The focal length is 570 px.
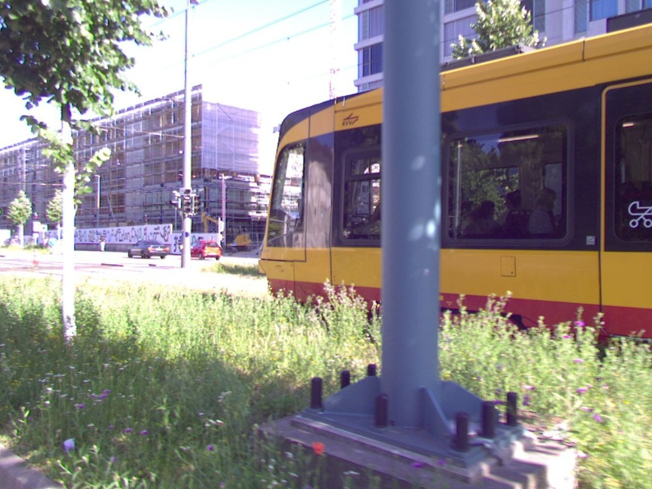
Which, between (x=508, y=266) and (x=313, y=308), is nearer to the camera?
(x=508, y=266)

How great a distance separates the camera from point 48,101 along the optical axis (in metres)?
6.44

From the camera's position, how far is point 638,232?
506cm

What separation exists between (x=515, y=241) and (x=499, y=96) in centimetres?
157

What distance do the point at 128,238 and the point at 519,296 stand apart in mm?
67603

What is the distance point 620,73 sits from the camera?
17.3ft

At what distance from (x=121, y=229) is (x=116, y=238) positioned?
16.9 ft

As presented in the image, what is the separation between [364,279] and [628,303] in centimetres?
329

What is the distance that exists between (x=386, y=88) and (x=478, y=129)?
11.5ft

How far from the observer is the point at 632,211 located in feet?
17.0

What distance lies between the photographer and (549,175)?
614 centimetres

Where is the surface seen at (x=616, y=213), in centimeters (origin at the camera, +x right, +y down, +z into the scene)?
(273, -28, 520)

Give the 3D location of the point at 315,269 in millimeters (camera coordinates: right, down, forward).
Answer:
(-145, 344, 8190)

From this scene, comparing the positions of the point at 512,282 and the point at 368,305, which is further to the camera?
the point at 368,305

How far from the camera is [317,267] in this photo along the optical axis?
26.8ft

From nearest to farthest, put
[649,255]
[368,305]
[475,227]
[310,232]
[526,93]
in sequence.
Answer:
1. [649,255]
2. [526,93]
3. [475,227]
4. [368,305]
5. [310,232]

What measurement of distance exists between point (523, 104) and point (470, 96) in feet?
2.18

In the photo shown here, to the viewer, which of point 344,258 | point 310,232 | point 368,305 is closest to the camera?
point 368,305

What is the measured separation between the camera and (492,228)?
6.70 meters

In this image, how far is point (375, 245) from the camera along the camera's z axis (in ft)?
24.3

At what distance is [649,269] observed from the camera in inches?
200

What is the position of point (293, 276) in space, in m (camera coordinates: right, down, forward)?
(-0.47, 0.46, 8.54)

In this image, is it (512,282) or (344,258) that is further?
(344,258)
